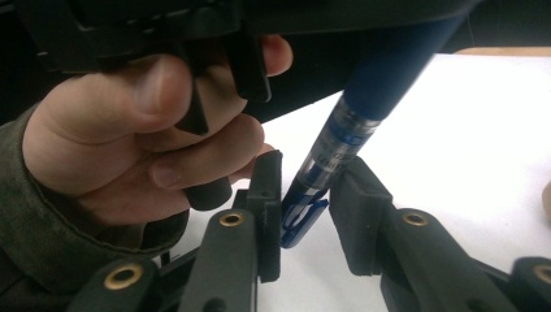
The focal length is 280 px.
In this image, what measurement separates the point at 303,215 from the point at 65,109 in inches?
3.42

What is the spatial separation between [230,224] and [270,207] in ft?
0.04

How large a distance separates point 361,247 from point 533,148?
0.23 m

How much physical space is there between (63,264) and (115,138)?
80mm

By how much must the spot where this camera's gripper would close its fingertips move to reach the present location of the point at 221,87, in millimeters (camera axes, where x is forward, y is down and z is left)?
(3, -34, 31)

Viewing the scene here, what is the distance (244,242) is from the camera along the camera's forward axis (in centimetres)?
6.0

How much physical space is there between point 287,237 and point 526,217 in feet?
0.53

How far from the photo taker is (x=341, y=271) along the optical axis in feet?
0.57

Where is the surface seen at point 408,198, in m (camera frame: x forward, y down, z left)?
(0.213, 0.032, -0.100)

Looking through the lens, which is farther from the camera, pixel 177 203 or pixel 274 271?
pixel 177 203

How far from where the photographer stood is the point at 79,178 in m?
0.12

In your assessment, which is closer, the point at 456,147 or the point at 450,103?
the point at 456,147

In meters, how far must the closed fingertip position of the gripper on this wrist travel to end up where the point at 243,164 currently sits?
0.03

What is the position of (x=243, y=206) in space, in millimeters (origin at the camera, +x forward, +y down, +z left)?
(83, 15, 9)

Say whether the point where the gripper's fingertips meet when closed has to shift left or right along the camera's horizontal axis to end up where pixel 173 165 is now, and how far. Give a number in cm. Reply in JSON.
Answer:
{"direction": "left", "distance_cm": 5.4}

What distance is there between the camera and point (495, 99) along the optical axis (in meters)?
0.31

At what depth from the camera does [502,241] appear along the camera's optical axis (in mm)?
161

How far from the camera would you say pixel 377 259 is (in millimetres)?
74

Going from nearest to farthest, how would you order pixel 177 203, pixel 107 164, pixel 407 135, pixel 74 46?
pixel 74 46
pixel 107 164
pixel 177 203
pixel 407 135

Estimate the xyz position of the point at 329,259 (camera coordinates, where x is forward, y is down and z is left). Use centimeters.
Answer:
(18.5, 6.8, -3.5)

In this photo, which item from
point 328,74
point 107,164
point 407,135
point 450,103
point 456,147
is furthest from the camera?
point 328,74

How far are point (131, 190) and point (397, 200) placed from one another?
0.18 metres

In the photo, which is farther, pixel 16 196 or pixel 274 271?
pixel 16 196

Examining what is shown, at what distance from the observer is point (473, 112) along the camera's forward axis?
296mm

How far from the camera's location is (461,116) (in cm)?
29.6

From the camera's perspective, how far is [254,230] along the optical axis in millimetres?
65

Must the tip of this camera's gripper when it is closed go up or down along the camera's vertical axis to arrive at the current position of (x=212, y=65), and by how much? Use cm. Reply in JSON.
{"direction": "up", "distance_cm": 4.4}
